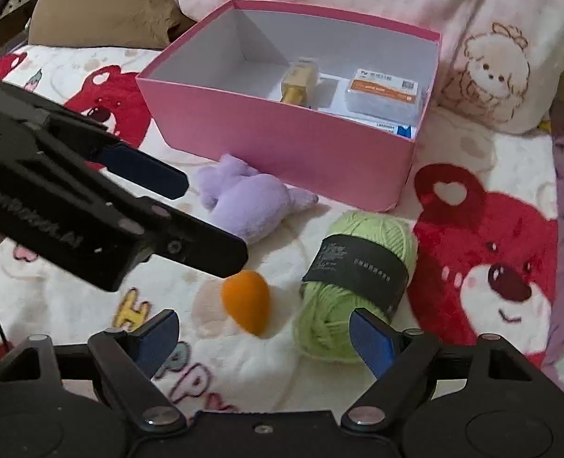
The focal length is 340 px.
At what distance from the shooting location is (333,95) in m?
0.43

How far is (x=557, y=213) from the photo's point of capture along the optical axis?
30.2cm

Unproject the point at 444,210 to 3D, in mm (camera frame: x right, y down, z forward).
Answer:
(163, -19, 322)

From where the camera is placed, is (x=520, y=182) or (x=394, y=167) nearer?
(x=394, y=167)

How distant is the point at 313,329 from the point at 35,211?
19.2 cm

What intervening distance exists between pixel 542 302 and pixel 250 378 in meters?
0.28

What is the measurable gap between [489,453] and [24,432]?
0.08 metres

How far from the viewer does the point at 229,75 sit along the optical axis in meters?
0.47

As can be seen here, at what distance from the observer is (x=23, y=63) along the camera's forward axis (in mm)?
615

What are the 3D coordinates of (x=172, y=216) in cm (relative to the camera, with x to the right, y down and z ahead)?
(-3.8, -0.4, 11.8)

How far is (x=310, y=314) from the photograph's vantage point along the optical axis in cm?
22.9

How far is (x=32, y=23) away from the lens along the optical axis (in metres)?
0.64

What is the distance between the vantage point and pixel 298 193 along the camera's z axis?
0.33m

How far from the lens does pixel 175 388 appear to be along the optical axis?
251mm

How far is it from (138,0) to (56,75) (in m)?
0.23

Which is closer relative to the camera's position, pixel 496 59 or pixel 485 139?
pixel 496 59

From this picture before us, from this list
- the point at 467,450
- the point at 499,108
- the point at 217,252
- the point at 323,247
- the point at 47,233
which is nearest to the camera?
the point at 467,450
